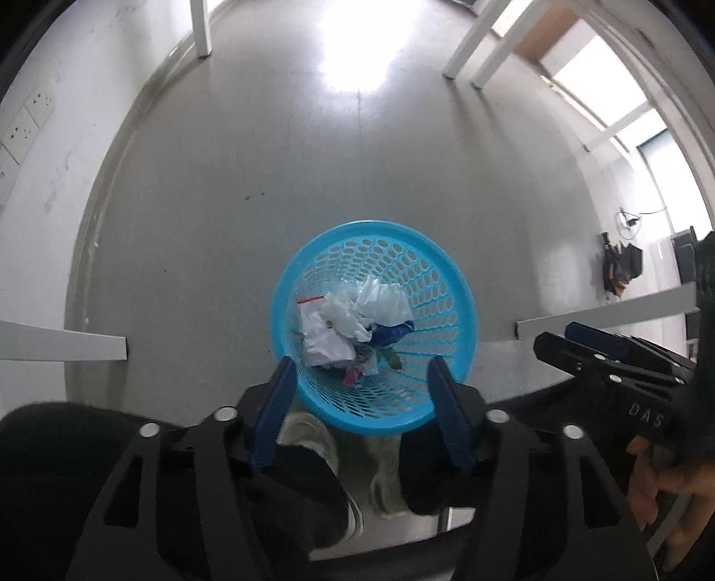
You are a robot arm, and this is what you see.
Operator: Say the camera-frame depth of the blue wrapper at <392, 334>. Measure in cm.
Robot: It's 45.7cm away.
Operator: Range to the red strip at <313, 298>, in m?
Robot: Somewhere near 0.411m.
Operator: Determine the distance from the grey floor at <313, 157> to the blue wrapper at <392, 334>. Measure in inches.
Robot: roughly 18.0in
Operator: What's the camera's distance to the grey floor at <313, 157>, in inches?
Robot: The camera is 23.7in from the grey floor at <313, 157>.
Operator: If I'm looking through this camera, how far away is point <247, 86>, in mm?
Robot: 599mm or so.
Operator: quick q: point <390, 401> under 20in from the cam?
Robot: Yep
